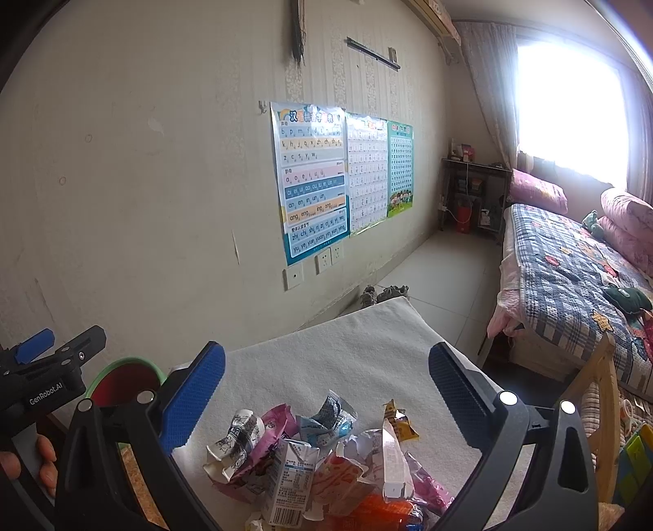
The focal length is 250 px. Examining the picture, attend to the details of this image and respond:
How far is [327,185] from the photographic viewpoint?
37.88 inches

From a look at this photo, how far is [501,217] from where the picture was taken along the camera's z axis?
1978 mm

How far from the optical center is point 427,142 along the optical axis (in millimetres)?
1666

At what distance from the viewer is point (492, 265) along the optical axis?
1.64 m

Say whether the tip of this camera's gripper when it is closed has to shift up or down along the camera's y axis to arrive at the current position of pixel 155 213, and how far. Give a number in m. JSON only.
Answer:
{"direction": "up", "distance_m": 0.187}

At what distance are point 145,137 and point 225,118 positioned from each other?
234 mm

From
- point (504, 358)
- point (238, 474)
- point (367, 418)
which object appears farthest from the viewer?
point (504, 358)

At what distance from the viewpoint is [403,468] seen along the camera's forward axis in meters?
0.19

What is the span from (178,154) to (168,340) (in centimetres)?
51.6

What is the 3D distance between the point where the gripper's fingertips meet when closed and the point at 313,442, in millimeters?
251

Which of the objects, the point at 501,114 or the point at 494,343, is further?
the point at 501,114

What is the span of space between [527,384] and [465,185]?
90.64 inches

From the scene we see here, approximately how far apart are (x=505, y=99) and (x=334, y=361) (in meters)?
2.78

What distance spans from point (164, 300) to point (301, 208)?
561mm

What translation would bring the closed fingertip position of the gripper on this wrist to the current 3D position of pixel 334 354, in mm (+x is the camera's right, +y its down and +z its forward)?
(14, 115, 332)

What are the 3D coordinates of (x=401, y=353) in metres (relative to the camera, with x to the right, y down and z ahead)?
(0.143, 0.150, 0.449)

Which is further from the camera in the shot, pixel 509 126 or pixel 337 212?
pixel 509 126

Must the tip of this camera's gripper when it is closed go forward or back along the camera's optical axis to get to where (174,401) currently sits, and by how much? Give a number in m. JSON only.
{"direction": "back", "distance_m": 0.066}

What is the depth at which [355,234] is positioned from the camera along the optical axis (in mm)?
1216

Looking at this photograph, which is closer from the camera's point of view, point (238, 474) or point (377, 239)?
point (238, 474)

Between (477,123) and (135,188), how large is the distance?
2.84m

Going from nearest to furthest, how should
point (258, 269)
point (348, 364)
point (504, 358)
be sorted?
1. point (348, 364)
2. point (504, 358)
3. point (258, 269)

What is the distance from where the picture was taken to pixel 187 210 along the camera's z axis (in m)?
0.57

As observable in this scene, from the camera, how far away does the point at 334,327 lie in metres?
0.53

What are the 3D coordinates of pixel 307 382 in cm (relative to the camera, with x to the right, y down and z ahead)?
(-3.4, 18.6, 40.4)

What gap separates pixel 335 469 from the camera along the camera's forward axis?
0.20 m

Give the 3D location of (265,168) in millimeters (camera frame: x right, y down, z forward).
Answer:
(-192, -331, 715)
